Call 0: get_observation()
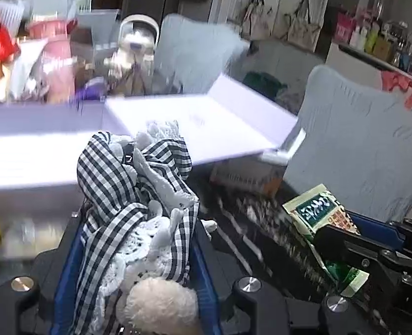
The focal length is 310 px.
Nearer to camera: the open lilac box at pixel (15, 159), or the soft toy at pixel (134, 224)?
The soft toy
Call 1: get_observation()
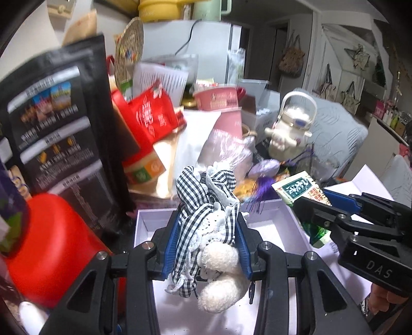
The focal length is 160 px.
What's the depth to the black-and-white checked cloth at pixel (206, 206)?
Approx. 10.0cm
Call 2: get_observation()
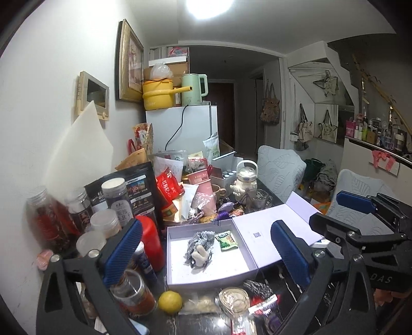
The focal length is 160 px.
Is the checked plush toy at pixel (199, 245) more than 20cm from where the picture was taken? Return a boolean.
True
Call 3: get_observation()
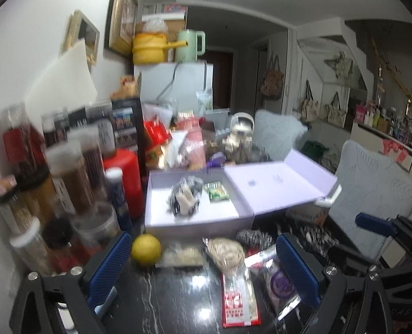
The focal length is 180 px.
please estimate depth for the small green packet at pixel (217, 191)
Approx. 50.4cm
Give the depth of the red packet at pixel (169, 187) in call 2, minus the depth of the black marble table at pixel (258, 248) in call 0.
21.6cm
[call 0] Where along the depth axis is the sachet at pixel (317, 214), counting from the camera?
Approx. 19.7cm
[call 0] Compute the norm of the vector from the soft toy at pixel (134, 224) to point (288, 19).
Approx. 273.9cm
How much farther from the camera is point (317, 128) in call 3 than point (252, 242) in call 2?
170.7cm
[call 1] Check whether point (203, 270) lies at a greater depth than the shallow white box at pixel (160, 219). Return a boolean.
False
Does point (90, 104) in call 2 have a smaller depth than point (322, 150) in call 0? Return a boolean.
True
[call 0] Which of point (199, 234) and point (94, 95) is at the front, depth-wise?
Point (199, 234)
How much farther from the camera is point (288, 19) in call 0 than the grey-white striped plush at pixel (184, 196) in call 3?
198.3cm
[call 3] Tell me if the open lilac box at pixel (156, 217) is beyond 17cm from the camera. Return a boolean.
True
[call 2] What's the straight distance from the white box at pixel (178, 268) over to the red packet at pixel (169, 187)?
Approx. 31.7cm
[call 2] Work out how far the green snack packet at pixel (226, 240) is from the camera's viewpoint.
Approx. 48.3cm
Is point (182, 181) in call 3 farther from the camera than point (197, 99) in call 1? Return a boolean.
True
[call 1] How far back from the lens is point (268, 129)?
Approx. 36.9cm
